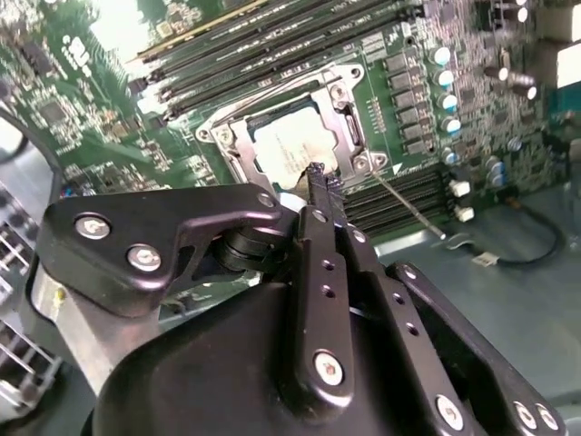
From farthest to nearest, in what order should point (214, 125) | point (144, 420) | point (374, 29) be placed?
1. point (214, 125)
2. point (374, 29)
3. point (144, 420)

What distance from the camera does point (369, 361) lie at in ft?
0.253

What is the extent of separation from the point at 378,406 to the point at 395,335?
16 mm

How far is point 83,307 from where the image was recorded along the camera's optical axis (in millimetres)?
68

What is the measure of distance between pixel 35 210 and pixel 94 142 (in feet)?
0.272

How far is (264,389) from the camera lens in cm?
6.1

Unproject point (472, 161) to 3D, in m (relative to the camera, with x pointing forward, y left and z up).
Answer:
(0.228, -0.117, 0.035)

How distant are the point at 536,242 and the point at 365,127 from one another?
12.1 centimetres

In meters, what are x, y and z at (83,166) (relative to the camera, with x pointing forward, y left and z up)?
(0.223, 0.128, 0.031)

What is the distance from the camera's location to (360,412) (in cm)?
6.5

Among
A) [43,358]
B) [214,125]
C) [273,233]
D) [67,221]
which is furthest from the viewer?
[43,358]

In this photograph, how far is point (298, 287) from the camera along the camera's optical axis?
8.1 centimetres

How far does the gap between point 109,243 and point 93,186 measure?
18.6cm

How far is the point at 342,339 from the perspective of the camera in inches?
2.75

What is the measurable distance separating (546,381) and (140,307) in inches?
6.71

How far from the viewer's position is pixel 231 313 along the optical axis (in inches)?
2.87

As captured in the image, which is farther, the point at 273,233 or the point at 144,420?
the point at 273,233

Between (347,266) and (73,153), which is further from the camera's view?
(73,153)

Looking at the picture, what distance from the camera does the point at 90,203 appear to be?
7.6cm

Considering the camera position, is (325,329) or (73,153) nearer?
(325,329)

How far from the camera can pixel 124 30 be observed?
0.185 m

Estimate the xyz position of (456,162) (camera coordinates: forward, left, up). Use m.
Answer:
(0.227, -0.106, 0.034)

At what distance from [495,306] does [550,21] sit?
147 mm
